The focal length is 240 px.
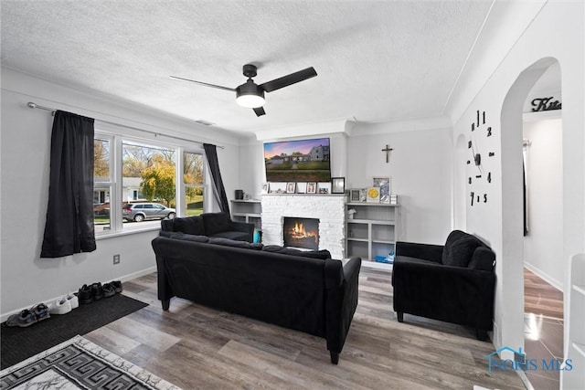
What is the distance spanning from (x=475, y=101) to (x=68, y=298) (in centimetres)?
518

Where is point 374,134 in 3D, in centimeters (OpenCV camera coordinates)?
(162, -120, 478)

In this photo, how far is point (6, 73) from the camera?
254 centimetres

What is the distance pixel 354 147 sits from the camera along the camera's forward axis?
4.94 m

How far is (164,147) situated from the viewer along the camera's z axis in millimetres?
4480

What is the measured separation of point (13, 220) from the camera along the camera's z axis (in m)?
2.59

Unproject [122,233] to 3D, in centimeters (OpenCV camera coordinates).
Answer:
(-258, 58, 366)

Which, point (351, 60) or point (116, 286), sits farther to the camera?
point (116, 286)

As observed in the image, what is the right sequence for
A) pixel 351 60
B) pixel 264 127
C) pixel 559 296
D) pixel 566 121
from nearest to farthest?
pixel 566 121 → pixel 351 60 → pixel 559 296 → pixel 264 127

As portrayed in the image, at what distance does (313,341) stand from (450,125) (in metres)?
4.15

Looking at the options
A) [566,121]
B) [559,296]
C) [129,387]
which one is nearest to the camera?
[566,121]

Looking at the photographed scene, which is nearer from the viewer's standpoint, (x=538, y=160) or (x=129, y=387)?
(x=129, y=387)

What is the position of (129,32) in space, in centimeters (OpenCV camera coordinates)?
(-132, -132, 195)

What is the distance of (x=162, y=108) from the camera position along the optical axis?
12.4 feet

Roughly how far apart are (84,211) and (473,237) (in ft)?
15.1

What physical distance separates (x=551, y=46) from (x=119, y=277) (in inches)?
197

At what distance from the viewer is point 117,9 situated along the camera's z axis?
5.57ft

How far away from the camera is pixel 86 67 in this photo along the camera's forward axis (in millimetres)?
2508

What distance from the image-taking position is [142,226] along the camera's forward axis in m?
4.09

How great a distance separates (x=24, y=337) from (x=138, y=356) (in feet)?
4.14

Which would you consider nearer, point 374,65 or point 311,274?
point 311,274

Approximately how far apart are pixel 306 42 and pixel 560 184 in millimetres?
3966

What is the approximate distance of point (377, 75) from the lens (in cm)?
272
